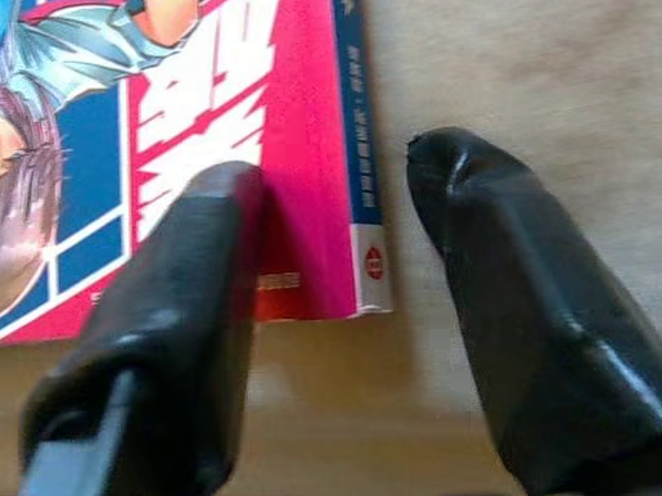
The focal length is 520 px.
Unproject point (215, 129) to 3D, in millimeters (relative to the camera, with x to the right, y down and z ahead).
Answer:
(-25, -26, 110)

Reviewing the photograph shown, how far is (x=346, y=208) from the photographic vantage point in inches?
3.70

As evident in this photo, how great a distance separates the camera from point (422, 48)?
101 mm

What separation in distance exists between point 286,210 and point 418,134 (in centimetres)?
3.0

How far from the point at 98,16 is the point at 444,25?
0.083 meters

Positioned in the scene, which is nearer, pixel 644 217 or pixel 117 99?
pixel 644 217

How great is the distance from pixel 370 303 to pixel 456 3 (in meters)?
0.061

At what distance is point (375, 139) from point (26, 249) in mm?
90

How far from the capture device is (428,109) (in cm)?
10.0

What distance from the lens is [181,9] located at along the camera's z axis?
11.5cm

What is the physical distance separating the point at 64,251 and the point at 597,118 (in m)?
0.119

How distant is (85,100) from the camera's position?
4.90 inches

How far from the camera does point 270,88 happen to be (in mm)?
104

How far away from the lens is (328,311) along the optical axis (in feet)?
0.304

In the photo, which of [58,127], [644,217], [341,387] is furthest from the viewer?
[58,127]

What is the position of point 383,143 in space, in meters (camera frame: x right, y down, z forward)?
(0.011, -0.021, 0.103)

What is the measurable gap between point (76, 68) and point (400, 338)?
0.331 feet

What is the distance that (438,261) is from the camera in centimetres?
9.7

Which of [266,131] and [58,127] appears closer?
[266,131]

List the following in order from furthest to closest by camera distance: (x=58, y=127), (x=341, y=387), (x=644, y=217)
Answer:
(x=58, y=127) > (x=341, y=387) > (x=644, y=217)

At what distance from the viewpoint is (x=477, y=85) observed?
0.096 meters

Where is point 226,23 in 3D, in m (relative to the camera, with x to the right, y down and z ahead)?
(-0.023, -0.049, 0.110)

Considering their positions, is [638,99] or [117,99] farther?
[117,99]
